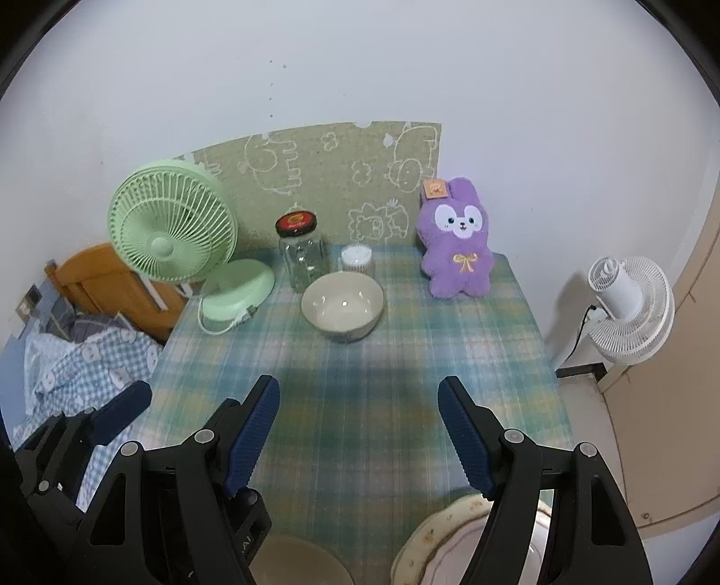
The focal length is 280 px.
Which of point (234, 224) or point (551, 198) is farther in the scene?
point (551, 198)

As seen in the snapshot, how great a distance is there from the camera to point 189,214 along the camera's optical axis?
290 millimetres

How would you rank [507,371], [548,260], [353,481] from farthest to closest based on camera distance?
[548,260]
[507,371]
[353,481]

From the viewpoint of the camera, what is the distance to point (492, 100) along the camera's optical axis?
34.3 cm

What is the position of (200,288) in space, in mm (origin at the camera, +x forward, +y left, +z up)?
(555, 356, 45)

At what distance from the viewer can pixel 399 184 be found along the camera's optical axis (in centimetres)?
49.0

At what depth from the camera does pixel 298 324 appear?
46.8 centimetres

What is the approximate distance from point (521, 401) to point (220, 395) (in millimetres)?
452

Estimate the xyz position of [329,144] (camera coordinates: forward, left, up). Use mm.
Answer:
(436, 52, 295)

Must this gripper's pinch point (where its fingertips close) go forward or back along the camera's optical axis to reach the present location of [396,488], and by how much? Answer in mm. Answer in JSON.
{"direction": "forward", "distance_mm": 150}

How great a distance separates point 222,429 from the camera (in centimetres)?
7.6

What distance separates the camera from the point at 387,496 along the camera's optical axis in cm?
27.4

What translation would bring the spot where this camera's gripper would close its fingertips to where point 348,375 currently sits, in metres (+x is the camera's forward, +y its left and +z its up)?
(0.265, 0.015, -0.062)

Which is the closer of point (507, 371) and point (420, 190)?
point (507, 371)

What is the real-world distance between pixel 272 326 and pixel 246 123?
1.253 feet

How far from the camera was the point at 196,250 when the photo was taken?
334mm

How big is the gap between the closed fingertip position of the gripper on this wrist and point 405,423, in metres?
0.246

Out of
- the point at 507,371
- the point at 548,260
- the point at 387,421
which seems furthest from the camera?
the point at 548,260

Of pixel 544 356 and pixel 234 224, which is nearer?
pixel 234 224

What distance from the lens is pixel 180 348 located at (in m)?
0.442

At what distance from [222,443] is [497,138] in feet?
1.863

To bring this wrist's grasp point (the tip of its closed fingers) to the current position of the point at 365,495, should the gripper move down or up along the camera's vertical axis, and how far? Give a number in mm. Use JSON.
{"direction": "down", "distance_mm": 187}

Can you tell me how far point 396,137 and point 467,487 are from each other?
54.7cm

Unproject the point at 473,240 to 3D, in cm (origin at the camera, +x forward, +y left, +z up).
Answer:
(43.7, -19.7, 11.6)

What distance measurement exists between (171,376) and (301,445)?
0.275 metres

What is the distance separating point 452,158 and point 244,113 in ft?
1.287

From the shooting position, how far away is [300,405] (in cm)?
36.5
